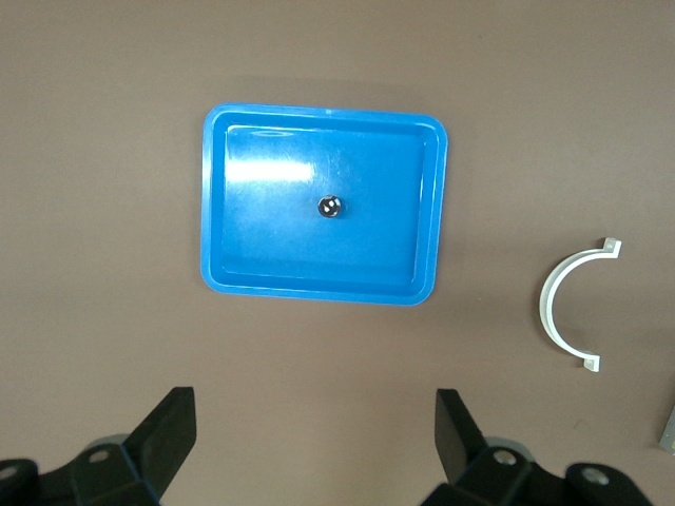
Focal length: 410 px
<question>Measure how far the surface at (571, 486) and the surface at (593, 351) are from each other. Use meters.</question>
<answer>Roughly 0.628 m</answer>
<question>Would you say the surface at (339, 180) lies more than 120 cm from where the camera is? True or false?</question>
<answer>False</answer>
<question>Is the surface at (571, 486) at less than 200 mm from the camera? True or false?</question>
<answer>True</answer>
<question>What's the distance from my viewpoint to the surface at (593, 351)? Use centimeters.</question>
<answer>Roughly 62.1 cm</answer>
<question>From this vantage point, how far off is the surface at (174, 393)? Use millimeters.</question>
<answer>Roughly 144 mm</answer>
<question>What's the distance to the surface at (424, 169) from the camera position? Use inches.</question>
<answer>Roughly 22.9 in</answer>
